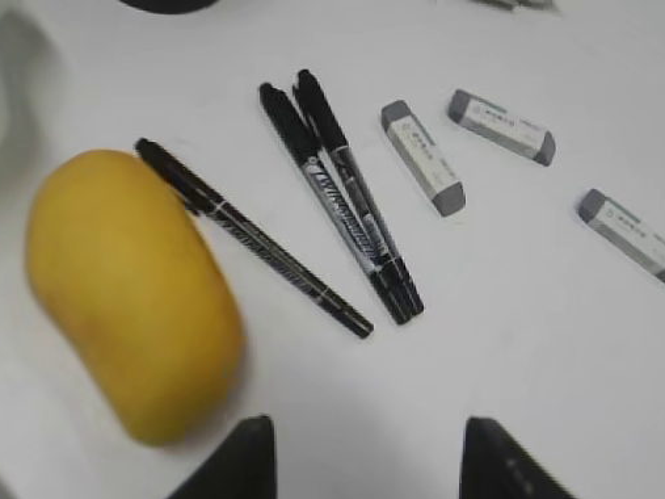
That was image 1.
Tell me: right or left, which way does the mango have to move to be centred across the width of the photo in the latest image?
right
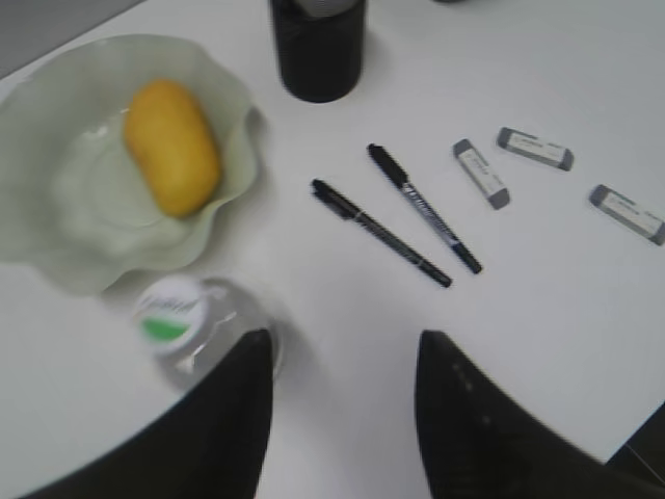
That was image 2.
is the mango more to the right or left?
left
